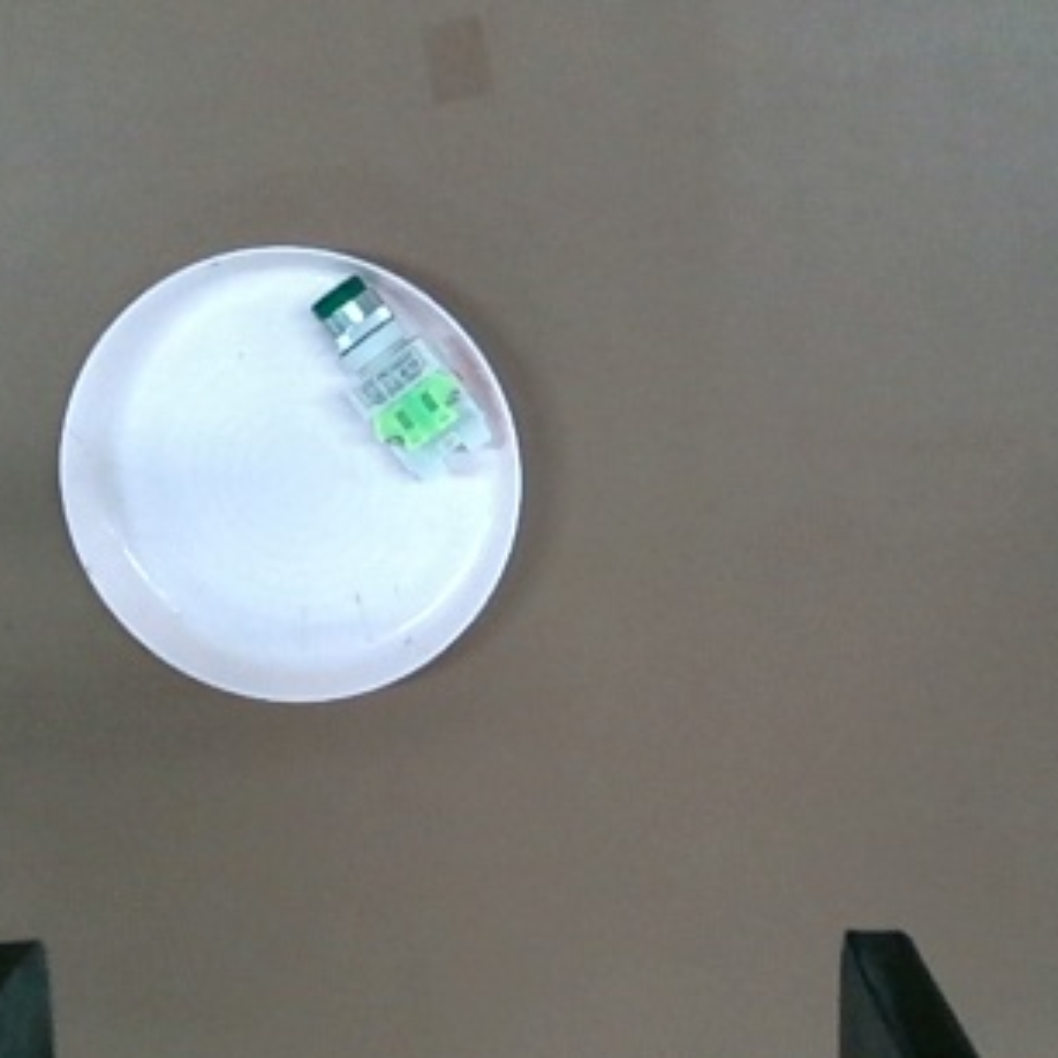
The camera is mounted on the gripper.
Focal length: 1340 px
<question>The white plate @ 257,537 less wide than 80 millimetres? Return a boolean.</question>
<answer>False</answer>
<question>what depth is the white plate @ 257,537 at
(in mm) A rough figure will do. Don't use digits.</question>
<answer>Five hundred fifty-nine millimetres.</answer>
